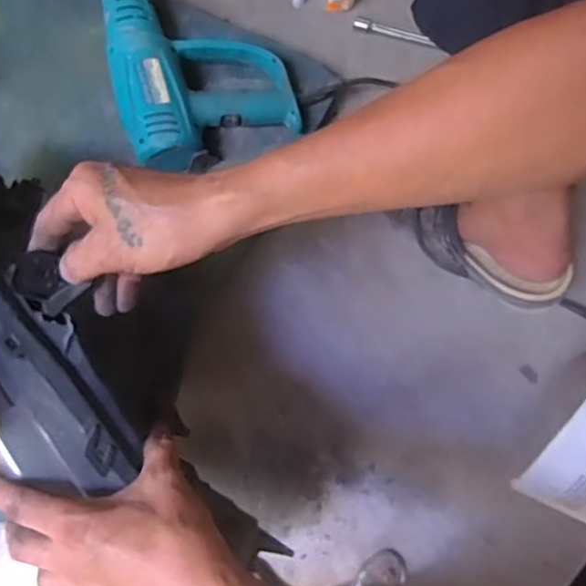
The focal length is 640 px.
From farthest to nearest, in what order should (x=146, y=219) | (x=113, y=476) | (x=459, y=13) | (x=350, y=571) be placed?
(x=350, y=571), (x=459, y=13), (x=113, y=476), (x=146, y=219)

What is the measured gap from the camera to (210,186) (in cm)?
35.4

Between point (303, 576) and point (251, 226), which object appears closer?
point (251, 226)

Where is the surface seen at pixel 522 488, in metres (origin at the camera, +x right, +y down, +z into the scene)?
(0.188, 0.157, 0.552)

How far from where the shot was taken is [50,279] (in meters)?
0.415

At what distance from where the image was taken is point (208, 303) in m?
0.702

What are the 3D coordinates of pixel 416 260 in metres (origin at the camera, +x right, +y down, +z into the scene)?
(0.138, -0.039, 0.722)

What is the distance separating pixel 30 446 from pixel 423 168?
11.76 inches

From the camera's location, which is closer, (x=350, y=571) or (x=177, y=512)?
(x=177, y=512)

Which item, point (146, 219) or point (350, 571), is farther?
point (350, 571)

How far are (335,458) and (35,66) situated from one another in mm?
548

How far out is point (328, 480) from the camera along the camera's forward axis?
0.696 meters

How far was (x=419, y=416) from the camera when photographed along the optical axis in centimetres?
71.6

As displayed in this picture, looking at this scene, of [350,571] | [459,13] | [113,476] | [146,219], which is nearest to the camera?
[146,219]

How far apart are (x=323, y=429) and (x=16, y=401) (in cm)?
36.4

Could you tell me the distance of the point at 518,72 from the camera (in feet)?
0.991

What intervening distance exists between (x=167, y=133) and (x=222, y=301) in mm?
191

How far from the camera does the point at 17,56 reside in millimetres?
704

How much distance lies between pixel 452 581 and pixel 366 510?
10.4 cm

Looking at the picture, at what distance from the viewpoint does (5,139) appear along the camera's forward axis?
685 millimetres

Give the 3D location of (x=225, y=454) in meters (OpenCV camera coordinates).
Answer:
(-0.070, 0.164, 0.686)

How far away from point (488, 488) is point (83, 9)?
694 mm

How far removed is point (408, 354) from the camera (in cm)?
72.3
